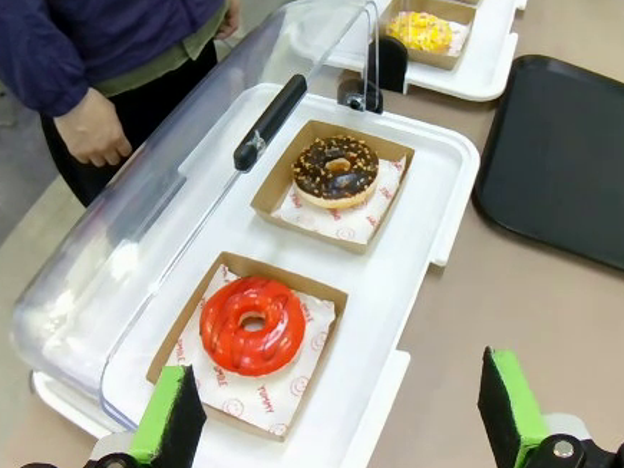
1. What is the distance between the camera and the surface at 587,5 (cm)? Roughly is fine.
81 centimetres
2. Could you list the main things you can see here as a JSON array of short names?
["red donut", "chocolate donut", "yellow donut", "cardboard trays", "printed paper liners", "white trays", "clear cover", "black handle", "black tray", "person", "green and black gripper fingers"]
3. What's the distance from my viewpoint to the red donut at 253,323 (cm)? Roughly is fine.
45 centimetres
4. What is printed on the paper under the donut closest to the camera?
Red smiley faces and words like "YUMMY"
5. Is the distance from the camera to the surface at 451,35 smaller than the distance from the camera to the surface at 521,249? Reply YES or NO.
NO
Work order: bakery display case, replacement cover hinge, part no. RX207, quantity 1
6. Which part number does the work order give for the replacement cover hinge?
RX207
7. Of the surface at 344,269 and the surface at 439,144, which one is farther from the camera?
The surface at 439,144
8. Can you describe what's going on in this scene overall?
Donuts in small cardboard trays are set out on white trays on a brownish counter, with a clear cover tilted open beside them. A person in dark clothing stands on the far side, and an empty-looking black tray lies to the right. Two green and black gripper fingers reach in from the bottom of the view.
